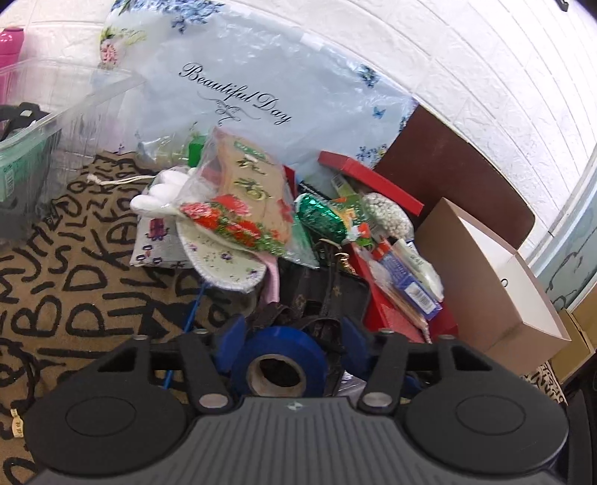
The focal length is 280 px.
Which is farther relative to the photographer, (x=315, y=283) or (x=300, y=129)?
(x=300, y=129)

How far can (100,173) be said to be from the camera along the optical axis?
0.278m

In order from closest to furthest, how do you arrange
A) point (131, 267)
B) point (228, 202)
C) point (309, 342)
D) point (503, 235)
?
point (309, 342) < point (228, 202) < point (131, 267) < point (503, 235)

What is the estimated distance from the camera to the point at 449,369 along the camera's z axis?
66 mm

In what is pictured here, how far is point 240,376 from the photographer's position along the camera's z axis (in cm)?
14.6

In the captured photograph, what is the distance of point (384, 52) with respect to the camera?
0.323 metres

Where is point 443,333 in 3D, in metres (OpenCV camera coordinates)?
(0.155, 0.084, 0.250)

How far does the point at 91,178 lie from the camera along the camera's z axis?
0.839 feet

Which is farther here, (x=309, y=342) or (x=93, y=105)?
(x=93, y=105)

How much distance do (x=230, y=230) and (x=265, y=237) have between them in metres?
0.023

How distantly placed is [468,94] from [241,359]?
0.533 m

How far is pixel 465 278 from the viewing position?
321mm

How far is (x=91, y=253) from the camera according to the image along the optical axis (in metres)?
0.198

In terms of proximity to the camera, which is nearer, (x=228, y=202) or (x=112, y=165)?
(x=228, y=202)

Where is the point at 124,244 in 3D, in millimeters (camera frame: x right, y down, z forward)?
(-156, -7, 221)

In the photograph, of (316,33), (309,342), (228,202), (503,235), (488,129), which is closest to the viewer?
(309,342)

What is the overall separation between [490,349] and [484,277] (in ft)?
0.302

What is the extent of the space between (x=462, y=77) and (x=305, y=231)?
41.2cm

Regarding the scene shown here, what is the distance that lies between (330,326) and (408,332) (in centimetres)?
10.0

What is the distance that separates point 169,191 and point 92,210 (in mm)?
112

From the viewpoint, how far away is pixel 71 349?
5.31 inches

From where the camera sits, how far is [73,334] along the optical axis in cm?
14.4

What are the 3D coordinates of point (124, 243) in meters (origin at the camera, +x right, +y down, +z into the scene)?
(-0.156, -0.008, 0.222)
